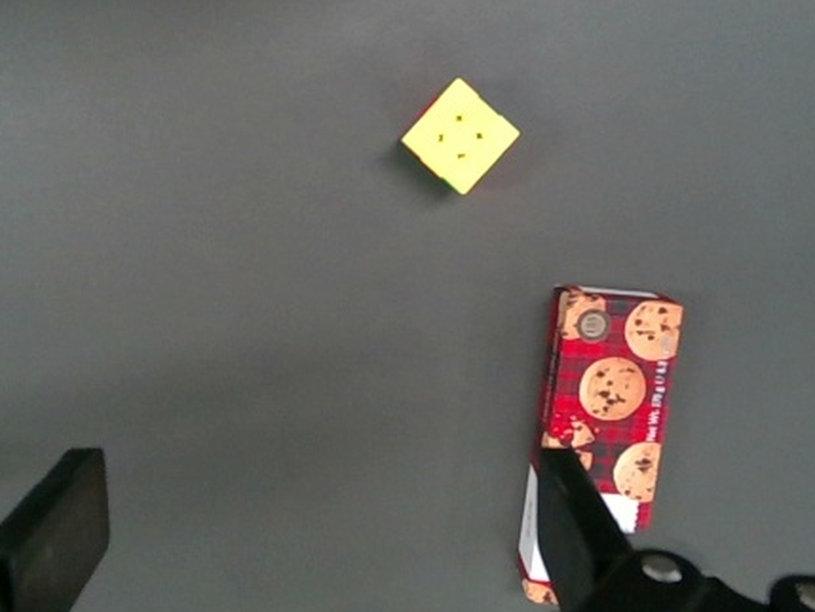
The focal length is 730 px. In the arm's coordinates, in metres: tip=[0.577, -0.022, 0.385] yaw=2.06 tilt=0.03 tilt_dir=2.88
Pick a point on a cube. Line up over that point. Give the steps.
Cube: pixel (458, 137)
Spot straight below the gripper: (341, 224)
Gap right in the image: about 0.080 m
Gap up in the image: about 0.063 m
Image right, in the arm's axes = (cos(yaw), sin(yaw)) = (cos(2.06), sin(2.06)) = (-0.470, 0.883)
Image up, in the arm's axes = (-sin(yaw), cos(yaw)) = (-0.883, -0.470)
Move = gap right * image right + gap up * image up = 0.080 * (-0.470, 0.883) + 0.063 * (-0.883, -0.470) = (-0.093, 0.041) m
Goal = tip + move = (0.577, -0.022) + (-0.093, 0.041) = (0.484, 0.019) m
Distance to move = sqrt((-0.093)^2 + 0.041^2) = 0.102 m
Lined up to begin with (within 0.02 m)? 0.102 >= 0.02, so no
